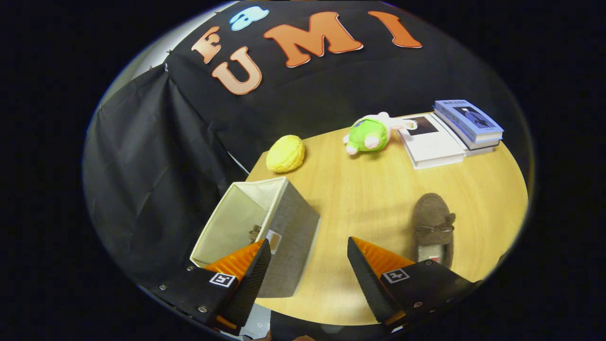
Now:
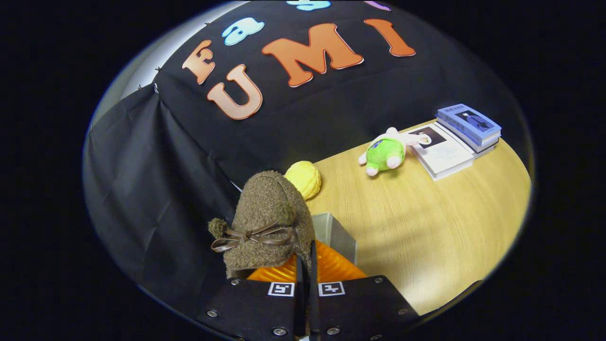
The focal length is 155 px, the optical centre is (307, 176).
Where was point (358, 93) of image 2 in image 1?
[355, 76]
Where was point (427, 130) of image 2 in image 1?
[420, 119]
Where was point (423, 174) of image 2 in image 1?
[405, 160]
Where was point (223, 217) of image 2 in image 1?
[215, 184]
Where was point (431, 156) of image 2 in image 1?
[416, 144]
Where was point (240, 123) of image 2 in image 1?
[239, 98]
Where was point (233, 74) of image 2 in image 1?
[236, 55]
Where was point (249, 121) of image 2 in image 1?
[248, 97]
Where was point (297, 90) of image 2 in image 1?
[294, 70]
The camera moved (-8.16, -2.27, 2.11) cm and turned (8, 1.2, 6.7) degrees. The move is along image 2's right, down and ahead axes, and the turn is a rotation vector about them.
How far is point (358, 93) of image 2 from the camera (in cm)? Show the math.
Same point in image 1: (355, 76)
Lens distortion: too large to triangulate
Depth ≈ 54.4 cm
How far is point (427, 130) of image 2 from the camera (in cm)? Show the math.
Same point in image 1: (420, 119)
Lens distortion: too large to triangulate
Depth ≈ 43.4 cm
